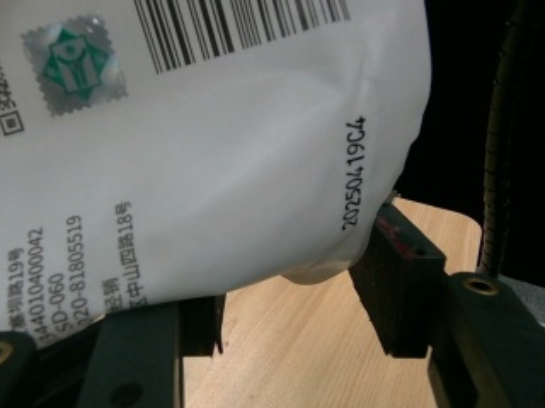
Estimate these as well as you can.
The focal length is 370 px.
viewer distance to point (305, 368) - 22 cm
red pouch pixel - not visible
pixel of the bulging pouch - (174, 152)
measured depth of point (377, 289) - 8 cm
